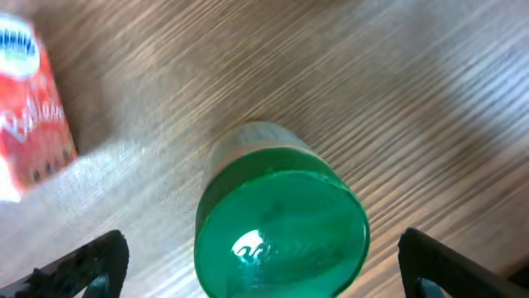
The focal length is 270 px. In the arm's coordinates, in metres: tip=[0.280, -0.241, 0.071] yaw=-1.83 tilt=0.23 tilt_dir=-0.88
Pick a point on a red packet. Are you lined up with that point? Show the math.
Red packet: at (29, 108)
Going straight down, the gripper lands at: (262, 244)
Error right in the image: about -0.097 m
Error up in the image: about 0.043 m
Image right, in the arm's axes = (cos(yaw), sin(yaw)) = (cos(-1.83), sin(-1.83)) = (-0.256, -0.967)
Image up, in the arm's axes = (-sin(yaw), cos(yaw)) = (0.967, -0.256)
Move = error right * image right + error up * image up = -0.097 * (-0.256, -0.967) + 0.043 * (0.967, -0.256) = (0.066, 0.083) m
New position = tip + move = (0.280, -0.241) + (0.066, 0.083) = (0.346, -0.158) m
Distance to move = sqrt(0.066^2 + 0.083^2) = 0.106 m
Lined up (within 0.02 m)? 0.106 >= 0.02, so no
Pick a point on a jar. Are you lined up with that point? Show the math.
Jar: at (281, 232)
Going straight down, the gripper lands at: (262, 244)
Error right in the image: about 0.005 m
Error up in the image: about 0.007 m
Image right, in the arm's axes = (cos(yaw), sin(yaw)) = (cos(-1.83), sin(-1.83)) = (-0.256, -0.967)
Image up, in the arm's axes = (-sin(yaw), cos(yaw)) = (0.967, -0.256)
Move = error right * image right + error up * image up = 0.005 * (-0.256, -0.967) + 0.007 * (0.967, -0.256) = (0.005, -0.007) m
New position = tip + move = (0.280, -0.241) + (0.005, -0.007) = (0.285, -0.248) m
Distance to move = sqrt(0.005^2 + (-0.007)^2) = 0.009 m
Lined up (within 0.02 m)? 0.009 < 0.02, so yes
